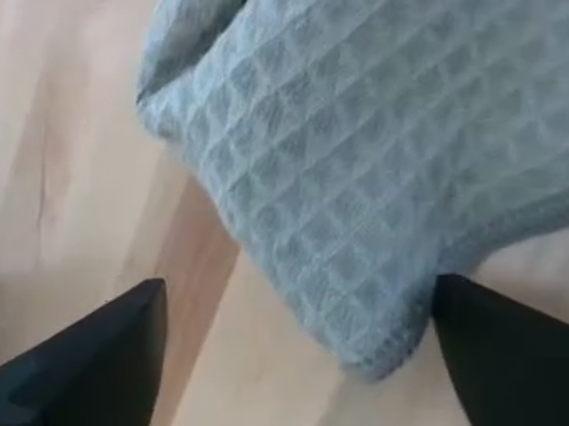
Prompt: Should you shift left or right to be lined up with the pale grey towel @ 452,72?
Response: right

